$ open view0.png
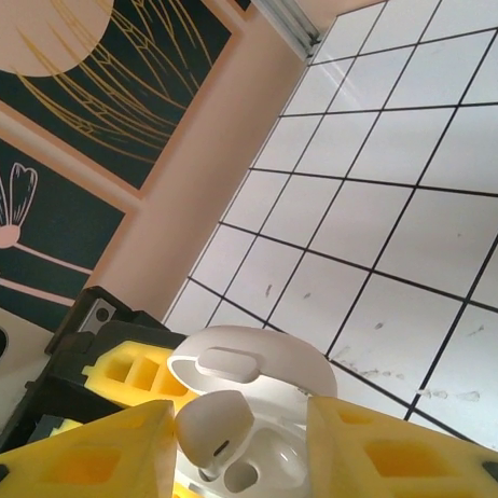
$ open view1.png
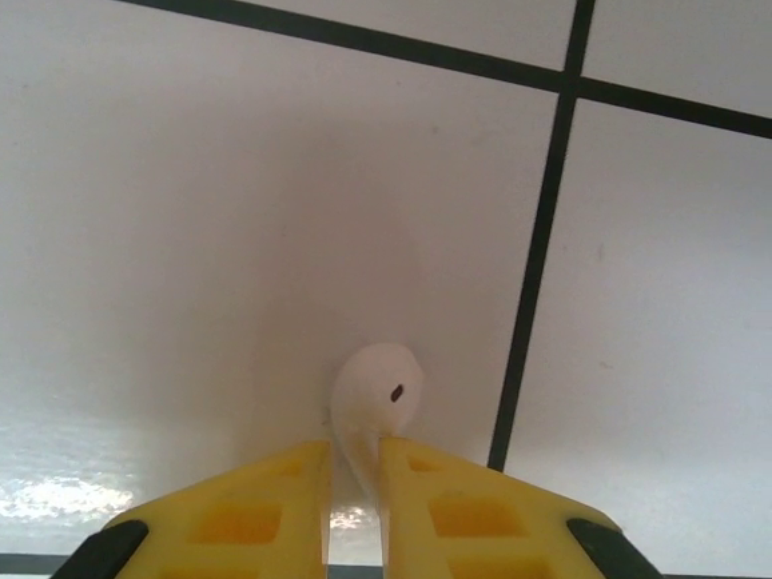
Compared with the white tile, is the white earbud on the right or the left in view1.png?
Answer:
Right.
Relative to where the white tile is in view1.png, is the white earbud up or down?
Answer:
Down.
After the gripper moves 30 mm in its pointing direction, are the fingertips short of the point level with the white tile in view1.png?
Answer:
No.
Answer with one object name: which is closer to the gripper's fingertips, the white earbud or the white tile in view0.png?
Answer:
The white earbud.
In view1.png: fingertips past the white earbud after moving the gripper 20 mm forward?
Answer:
Yes.
